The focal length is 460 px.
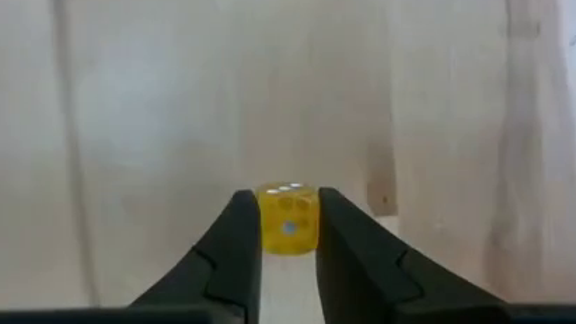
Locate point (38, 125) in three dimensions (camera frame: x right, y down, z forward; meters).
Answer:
(-0.065, -0.009, 0.113)

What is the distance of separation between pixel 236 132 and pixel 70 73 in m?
0.05

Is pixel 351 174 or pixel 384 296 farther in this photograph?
pixel 351 174

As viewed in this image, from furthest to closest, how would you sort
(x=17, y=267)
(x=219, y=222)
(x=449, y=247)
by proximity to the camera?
(x=449, y=247), (x=17, y=267), (x=219, y=222)

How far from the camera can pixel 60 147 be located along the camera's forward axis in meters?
0.12

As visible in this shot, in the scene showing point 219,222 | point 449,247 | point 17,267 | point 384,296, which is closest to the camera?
point 384,296

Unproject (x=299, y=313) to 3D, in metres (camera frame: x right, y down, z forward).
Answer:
(0.003, 0.043, 0.132)

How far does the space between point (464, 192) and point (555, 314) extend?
0.10 meters

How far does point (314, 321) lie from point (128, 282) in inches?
2.10

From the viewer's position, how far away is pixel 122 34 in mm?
114

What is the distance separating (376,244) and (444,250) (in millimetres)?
65

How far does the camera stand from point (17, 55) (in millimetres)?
110

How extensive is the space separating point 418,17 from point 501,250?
0.07 m

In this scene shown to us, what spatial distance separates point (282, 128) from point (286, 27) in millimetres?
27

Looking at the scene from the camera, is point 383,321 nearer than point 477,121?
Yes

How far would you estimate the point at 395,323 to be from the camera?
64 millimetres

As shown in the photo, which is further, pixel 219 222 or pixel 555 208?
pixel 555 208

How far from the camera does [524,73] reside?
0.440ft

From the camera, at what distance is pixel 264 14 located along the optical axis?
0.12 metres

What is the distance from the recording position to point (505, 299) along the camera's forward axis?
5.61 inches

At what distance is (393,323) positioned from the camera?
65mm

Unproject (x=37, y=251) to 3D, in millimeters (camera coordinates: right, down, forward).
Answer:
(-67, 24, 117)

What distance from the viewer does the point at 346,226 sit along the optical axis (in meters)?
0.09
